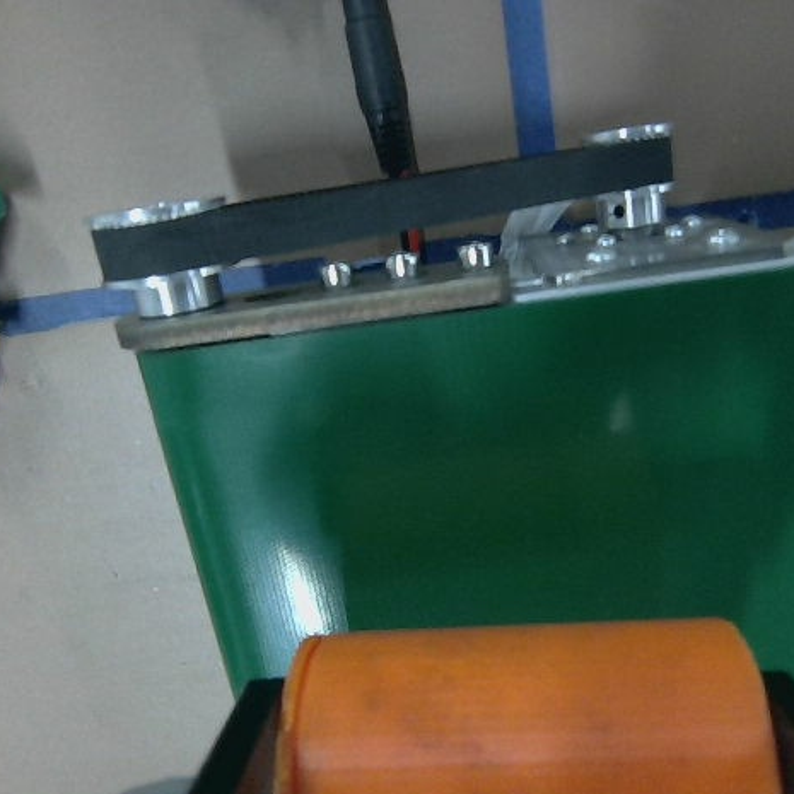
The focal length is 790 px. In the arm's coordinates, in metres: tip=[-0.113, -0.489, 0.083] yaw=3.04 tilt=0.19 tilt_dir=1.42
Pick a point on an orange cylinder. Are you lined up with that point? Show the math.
Orange cylinder: at (588, 721)
Spot straight below the gripper: (506, 636)
Gap right in the image ≈ 0.011 m
Gap up in the image ≈ 0.018 m, ignoring height (the point only appears below the landing spot because of the viewpoint)
Image right, in the arm's axes = (cos(yaw), sin(yaw)) = (cos(3.04), sin(3.04)) = (-0.995, 0.101)
Image up, in the arm's axes = (-sin(yaw), cos(yaw)) = (-0.101, -0.995)
Move = gap right * image right + gap up * image up = 0.011 * (-0.995, 0.101) + 0.018 * (-0.101, -0.995) = (-0.013, -0.017) m
Goal = tip + move = (-0.113, -0.489) + (-0.013, -0.017) = (-0.126, -0.506) m
Distance to move = sqrt((-0.013)^2 + (-0.017)^2) = 0.021 m
Lined up (within 0.02 m)? 0.021 >= 0.02, so no
